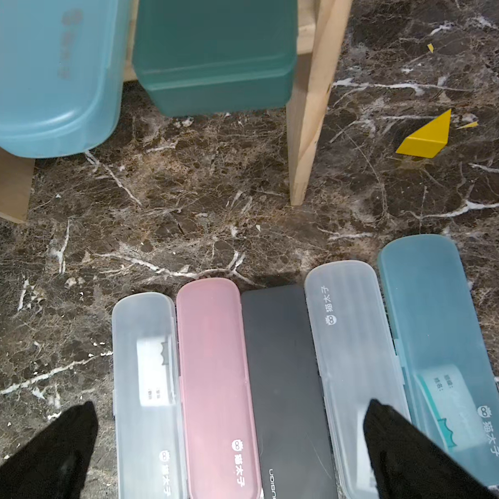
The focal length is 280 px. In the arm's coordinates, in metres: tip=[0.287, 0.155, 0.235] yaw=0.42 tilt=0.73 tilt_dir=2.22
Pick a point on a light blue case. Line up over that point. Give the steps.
Light blue case: at (51, 65)
Going straight down, the gripper lands at: (266, 358)
Error right in the picture ≈ -0.085 m
Error up in the picture ≈ 0.141 m
Picture right, in the arm's axes = (cos(yaw), sin(yaw)) = (cos(0.42), sin(0.42)) = (0.913, 0.408)
Picture up, in the arm's axes = (-sin(yaw), cos(yaw)) = (-0.408, 0.913)
Move = error right * picture right + error up * picture up = -0.085 * (0.913, 0.408) + 0.141 * (-0.408, 0.913) = (-0.135, 0.094) m
Goal = tip + move = (0.287, 0.155) + (-0.135, 0.094) = (0.152, 0.249) m
Distance to move = sqrt((-0.135)^2 + 0.094^2) = 0.165 m
Lined up before moving (within 0.02 m)? 0.165 >= 0.02, so no
